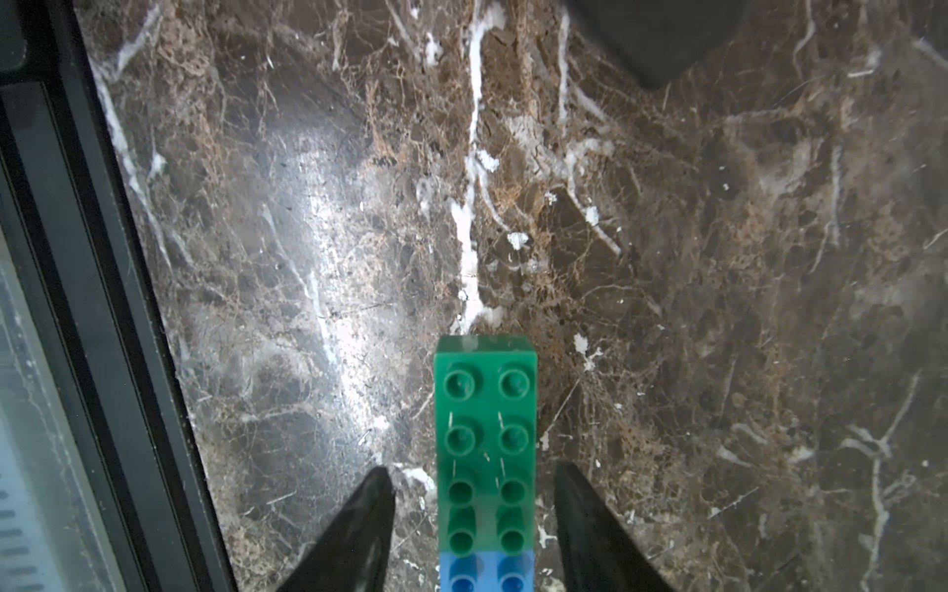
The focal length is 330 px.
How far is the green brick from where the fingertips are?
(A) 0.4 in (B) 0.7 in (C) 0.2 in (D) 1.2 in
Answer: D
